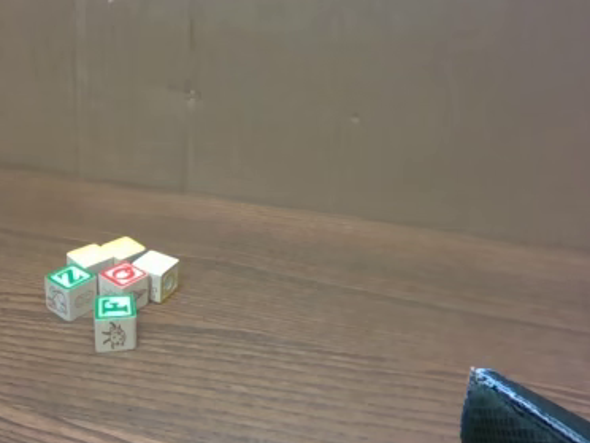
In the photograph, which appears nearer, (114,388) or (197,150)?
(114,388)

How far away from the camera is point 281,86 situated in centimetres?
57.2

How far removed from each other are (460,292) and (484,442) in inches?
17.83

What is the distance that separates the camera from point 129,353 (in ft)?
1.218

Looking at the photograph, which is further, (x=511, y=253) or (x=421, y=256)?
(x=511, y=253)

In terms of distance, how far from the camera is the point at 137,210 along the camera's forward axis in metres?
0.585

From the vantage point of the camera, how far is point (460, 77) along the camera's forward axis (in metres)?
0.555

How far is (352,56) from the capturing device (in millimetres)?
553

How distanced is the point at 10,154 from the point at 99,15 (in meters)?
0.237

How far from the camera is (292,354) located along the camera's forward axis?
1.322ft

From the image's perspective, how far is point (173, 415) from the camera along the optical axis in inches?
13.01

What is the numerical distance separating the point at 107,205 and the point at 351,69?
31.7 centimetres

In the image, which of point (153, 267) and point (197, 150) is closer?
point (153, 267)

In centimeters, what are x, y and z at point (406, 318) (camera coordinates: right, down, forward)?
(9.5, 8.4, 47.4)

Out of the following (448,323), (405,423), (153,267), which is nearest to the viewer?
(405,423)

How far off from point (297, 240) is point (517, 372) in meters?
0.243

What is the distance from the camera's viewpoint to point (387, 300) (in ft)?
1.627

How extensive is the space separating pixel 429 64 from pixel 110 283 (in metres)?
0.386

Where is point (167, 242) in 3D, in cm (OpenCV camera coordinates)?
(-13.5, 2.2, 53.0)

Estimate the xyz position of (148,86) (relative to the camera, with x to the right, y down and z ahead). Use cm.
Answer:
(-17.3, -15.9, 58.5)

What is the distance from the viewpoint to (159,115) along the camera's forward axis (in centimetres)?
59.8

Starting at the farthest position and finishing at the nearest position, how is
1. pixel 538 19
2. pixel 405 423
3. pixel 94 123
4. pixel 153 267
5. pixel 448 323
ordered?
pixel 94 123 → pixel 538 19 → pixel 448 323 → pixel 153 267 → pixel 405 423

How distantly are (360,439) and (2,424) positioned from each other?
0.226 m
